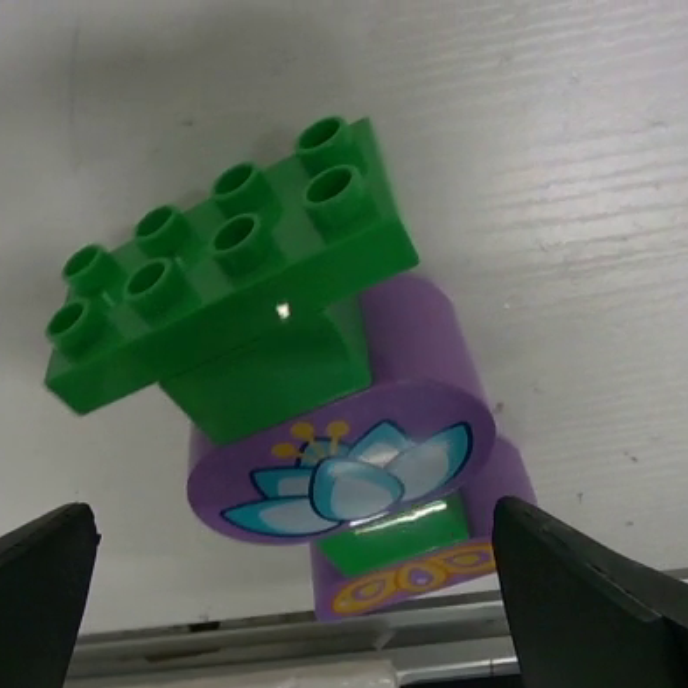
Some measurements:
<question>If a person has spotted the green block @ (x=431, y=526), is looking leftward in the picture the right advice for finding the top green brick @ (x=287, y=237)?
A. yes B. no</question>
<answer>A.</answer>
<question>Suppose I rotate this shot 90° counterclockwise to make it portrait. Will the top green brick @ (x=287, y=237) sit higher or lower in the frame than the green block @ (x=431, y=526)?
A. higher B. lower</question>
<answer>B.</answer>
